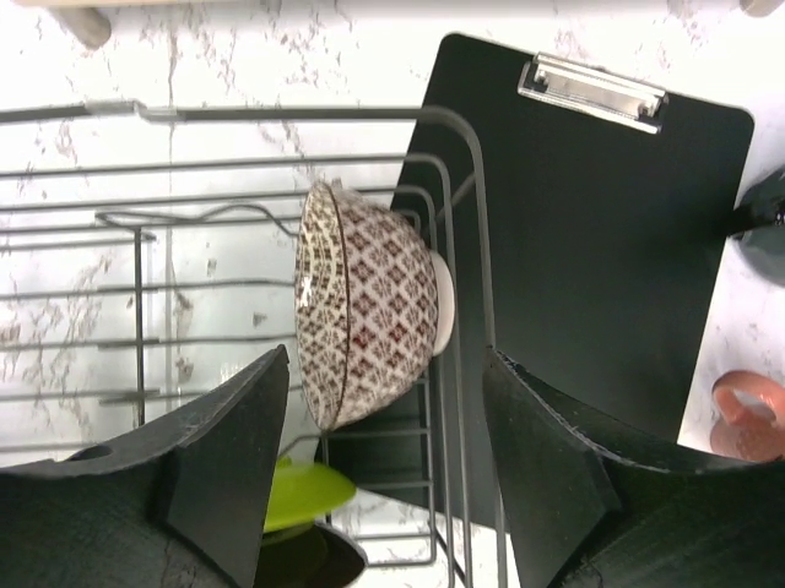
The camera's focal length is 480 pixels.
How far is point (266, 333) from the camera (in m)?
0.308
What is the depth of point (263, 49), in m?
0.327
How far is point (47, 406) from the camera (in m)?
0.305
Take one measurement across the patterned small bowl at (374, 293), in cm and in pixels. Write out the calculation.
Physical span ≈ 8.8 cm
Edge pixels: (375, 205), (375, 410)
Span in the image = 410 - 205 = 205 px
